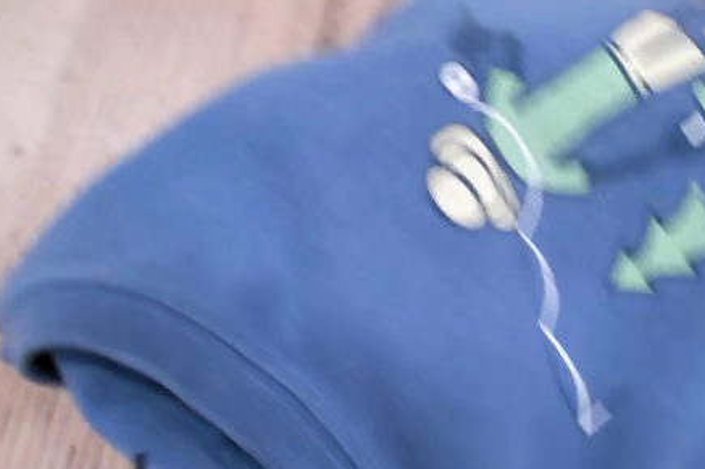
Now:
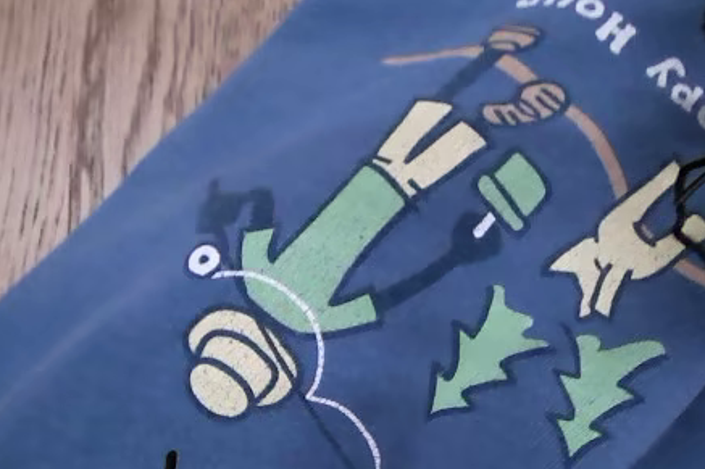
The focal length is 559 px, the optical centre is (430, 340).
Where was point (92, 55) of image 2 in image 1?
out of view
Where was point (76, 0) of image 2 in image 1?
out of view
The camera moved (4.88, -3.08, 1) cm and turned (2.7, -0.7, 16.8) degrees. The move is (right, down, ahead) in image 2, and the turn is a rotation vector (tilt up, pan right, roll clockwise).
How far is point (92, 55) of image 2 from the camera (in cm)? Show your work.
In image 1: out of view, so can't triangulate
Depth by eye ≈ 16.2 cm
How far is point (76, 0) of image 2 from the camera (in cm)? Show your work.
In image 1: out of view, so can't triangulate
Depth by eye ≈ 16.3 cm
